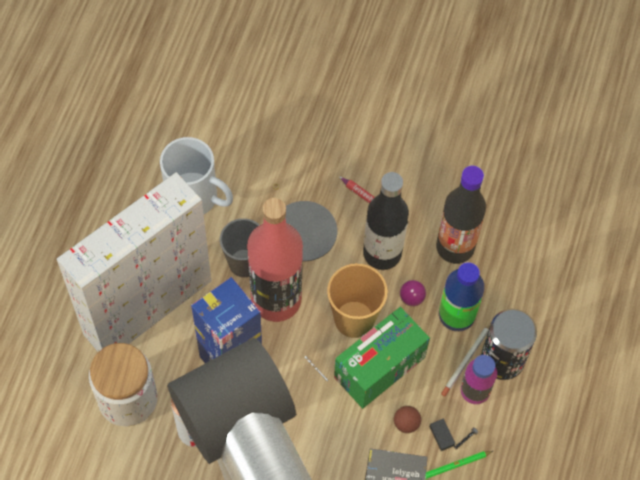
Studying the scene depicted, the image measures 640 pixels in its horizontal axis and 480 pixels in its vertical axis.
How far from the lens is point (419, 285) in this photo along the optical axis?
83.29 inches

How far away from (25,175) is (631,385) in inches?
38.27

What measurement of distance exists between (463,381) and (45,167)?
28.70 inches

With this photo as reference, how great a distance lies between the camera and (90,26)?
234.3 cm

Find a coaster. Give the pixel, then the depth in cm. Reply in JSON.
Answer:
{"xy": [312, 228], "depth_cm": 218.9}

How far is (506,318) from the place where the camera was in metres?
2.00

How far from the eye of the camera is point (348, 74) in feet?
7.59

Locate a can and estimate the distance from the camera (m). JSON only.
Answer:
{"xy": [510, 342], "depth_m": 1.989}

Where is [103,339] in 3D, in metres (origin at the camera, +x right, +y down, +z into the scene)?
(-0.306, 0.141, 2.027)

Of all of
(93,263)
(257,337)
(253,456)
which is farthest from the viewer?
(257,337)

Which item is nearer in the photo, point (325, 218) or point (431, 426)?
point (431, 426)

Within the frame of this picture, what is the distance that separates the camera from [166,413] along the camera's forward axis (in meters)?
2.06

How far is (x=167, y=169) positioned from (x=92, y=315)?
0.32 metres

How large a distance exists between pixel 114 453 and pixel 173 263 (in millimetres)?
286

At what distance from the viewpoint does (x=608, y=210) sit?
2216mm

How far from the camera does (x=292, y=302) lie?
6.829 feet

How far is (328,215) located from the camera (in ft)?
7.21

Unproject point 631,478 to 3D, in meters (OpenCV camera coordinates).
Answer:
(0.442, 0.338, 2.035)
